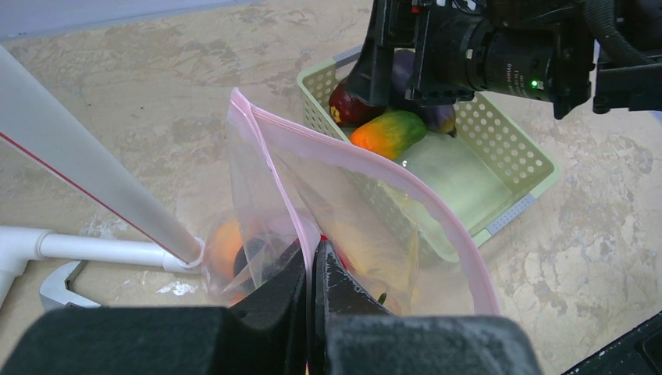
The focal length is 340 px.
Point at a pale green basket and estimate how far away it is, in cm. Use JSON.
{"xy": [488, 169], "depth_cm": 49.4}
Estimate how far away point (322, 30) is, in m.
0.58
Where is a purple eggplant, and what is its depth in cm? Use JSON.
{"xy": [437, 115], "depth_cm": 47.2}
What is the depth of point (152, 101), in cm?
47.7
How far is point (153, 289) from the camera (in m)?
0.37
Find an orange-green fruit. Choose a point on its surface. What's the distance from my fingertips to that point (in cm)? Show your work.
Where the fingertips would meet: at (318, 245), depth ~ 14.8 cm
Orange-green fruit: at (389, 134), depth ~ 43.5 cm
Ahead = object depth - fingertip depth = 43.5 - 14.8 = 28.7 cm
Right of the fingertips ~ 7.8 cm
Down from the fingertips ~ -9.6 cm
Total distance = sqrt(ahead**2 + right**2 + down**2) = sqrt(28.7**2 + 7.8**2 + (-9.6)**2) = 31.3 cm
